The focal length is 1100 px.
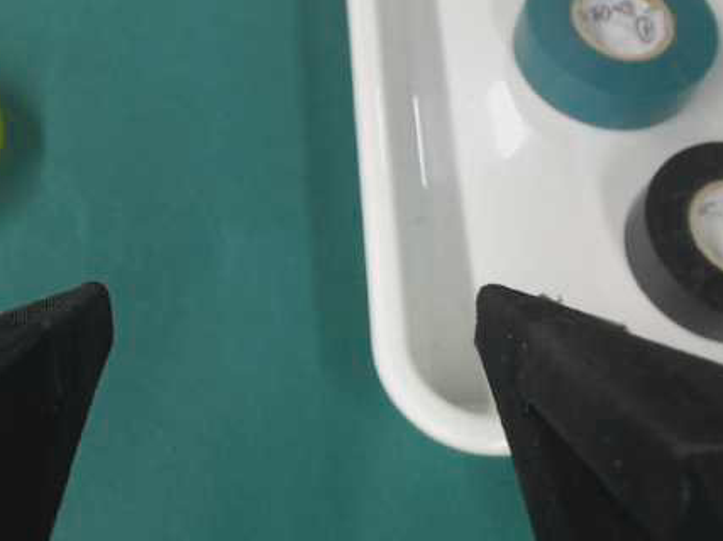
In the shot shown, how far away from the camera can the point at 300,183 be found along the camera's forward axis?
36.4 cm

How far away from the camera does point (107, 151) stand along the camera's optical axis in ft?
1.179

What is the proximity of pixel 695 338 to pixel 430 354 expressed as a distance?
88 mm

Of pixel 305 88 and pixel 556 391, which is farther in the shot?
pixel 305 88

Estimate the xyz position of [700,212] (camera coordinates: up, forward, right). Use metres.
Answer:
(0.019, 0.361, 0.110)

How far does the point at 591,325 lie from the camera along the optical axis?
0.424ft

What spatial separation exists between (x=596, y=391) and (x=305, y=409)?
0.222 m

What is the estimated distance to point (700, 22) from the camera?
400 millimetres

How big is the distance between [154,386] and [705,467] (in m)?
0.251

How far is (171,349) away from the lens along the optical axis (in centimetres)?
32.7

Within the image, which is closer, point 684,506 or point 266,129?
point 684,506

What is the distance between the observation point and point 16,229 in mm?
339

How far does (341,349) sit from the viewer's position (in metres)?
0.335

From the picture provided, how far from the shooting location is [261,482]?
311mm

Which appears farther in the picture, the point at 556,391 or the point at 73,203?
the point at 73,203

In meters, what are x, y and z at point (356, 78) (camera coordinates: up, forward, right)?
(0.059, 0.339, -0.002)

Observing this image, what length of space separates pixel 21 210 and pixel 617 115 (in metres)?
0.205

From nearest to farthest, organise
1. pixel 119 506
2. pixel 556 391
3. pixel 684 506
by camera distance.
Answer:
pixel 684 506
pixel 556 391
pixel 119 506

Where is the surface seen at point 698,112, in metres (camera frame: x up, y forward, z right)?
(0.058, 0.405, 0.122)

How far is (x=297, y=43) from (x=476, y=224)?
0.309 feet

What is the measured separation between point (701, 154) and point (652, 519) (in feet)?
0.968

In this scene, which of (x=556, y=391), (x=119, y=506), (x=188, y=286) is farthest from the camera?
(x=188, y=286)

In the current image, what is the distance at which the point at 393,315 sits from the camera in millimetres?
302
